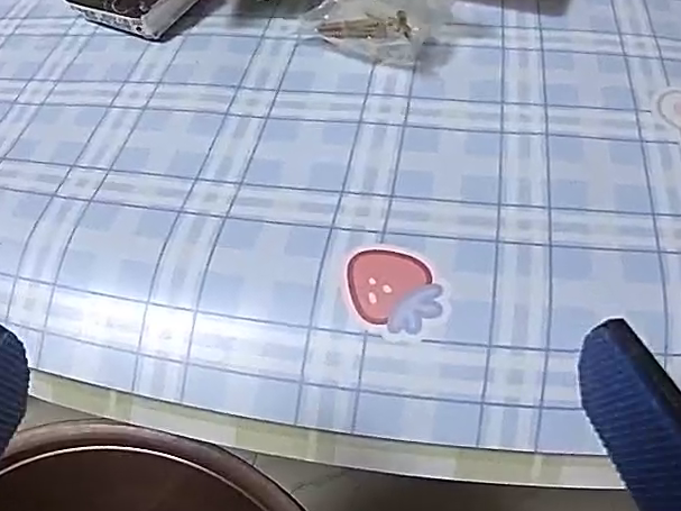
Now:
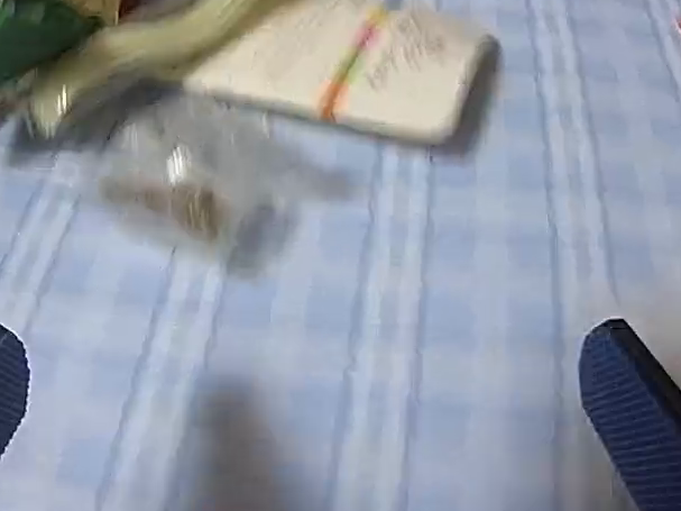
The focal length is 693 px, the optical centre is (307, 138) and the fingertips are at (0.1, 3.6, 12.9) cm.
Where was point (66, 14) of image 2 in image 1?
out of view
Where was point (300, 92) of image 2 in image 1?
out of view
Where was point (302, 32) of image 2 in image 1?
out of view
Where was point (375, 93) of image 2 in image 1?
out of view
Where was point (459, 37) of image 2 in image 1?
out of view
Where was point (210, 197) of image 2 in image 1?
[404, 18]
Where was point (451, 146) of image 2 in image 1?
[551, 10]
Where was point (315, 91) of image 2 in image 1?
out of view
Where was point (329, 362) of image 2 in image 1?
[489, 118]
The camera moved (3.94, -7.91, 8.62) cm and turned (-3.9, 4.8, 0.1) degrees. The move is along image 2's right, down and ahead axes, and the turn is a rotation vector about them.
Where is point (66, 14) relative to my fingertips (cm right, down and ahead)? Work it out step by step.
Match in image 1: out of view, so can't triangulate
Depth by eye ≈ 19.5 cm
Right of the camera ≈ -7.2 cm
Down from the camera ≈ -3.7 cm
From the fingertips = (right, down, depth) - fingertips = (-7.2, -3.7, 19.5) - (0.1, 3.6, 12.9) = (-7.3, -7.3, 6.6) cm
Between the fingers? no
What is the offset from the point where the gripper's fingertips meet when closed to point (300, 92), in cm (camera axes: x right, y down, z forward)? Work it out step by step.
Match in image 1: out of view, so can't triangulate
Depth by eye ≈ 20.7 cm
Right of the camera = (x - centre x) · depth / focal length = (300 - 307) · 20.7 / 693 = -0.2 cm
Down from the camera = (y - centre y) · depth / focal length = (92 - 138) · 20.7 / 693 = -1.4 cm
From the fingertips = (right, down, depth) - fingertips = (-0.2, -1.4, 20.7) - (0.1, 3.6, 12.9) = (-0.3, -5.0, 7.8) cm
Between the fingers? no
